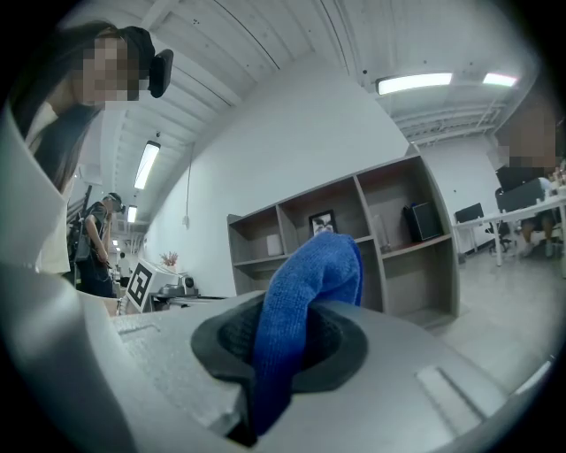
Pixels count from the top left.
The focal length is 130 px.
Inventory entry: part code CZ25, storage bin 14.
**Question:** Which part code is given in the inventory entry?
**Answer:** The part code given is CZ25.

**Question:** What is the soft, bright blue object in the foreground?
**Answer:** It is a folded piece of cloth, like a towel.

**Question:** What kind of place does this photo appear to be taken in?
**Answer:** It appears to be an indoor office or workshop with white walls and ceiling lights.

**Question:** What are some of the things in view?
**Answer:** A blue cloth, shelves, people, desks, ceiling lights, a black-and-white marker

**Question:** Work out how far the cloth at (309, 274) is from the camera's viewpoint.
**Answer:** In this image, the depth of the cloth at (309, 274) is roughly 80 millimeters.

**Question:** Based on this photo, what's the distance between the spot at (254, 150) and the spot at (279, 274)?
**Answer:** The 3D distance between the spot at (254, 150) and the spot at (279, 274) comes to 1041 millimeters.

